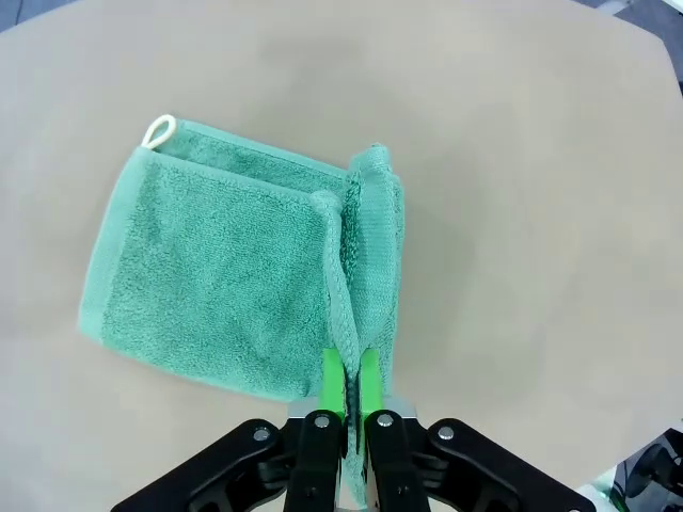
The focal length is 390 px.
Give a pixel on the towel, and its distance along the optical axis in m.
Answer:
(229, 271), 0.264 m

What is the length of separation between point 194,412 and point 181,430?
2.1 centimetres

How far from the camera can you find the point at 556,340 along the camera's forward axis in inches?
12.90

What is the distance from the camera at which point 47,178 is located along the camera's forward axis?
0.24 metres

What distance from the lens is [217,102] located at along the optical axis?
26.5cm

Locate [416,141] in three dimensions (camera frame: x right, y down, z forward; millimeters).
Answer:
(59, -97, 294)

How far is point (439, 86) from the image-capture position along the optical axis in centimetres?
29.5

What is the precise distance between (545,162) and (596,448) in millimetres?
337

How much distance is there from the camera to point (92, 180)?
0.821ft

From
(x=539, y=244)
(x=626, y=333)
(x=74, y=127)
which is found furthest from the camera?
(x=626, y=333)

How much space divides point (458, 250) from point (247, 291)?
169 millimetres

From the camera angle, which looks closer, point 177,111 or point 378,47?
point 177,111

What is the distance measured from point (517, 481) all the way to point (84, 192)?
31.7 centimetres

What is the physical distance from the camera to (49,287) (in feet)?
0.81

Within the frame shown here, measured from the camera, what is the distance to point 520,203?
1.027 ft

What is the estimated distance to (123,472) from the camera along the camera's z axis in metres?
0.26

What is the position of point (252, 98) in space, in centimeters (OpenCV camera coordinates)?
(-6.9, -12.5, 27.0)

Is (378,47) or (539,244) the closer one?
(378,47)
